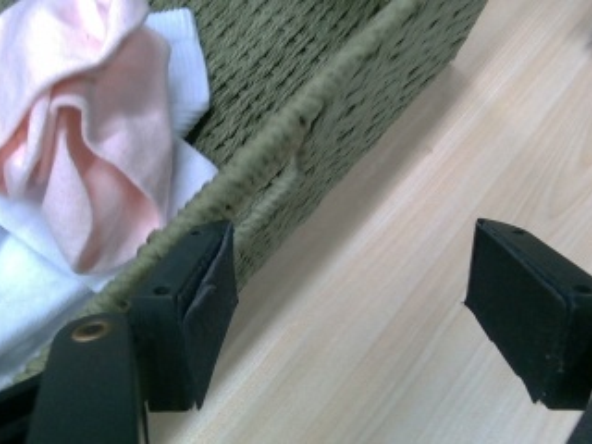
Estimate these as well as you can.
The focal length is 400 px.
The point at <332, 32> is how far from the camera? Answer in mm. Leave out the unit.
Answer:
247
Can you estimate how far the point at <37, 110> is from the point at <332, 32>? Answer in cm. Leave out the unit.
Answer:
17.0
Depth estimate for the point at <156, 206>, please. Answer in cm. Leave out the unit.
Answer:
17.9
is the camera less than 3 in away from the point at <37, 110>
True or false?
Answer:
False
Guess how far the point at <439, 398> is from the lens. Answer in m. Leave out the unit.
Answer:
0.202
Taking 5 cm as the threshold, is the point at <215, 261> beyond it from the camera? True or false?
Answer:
True
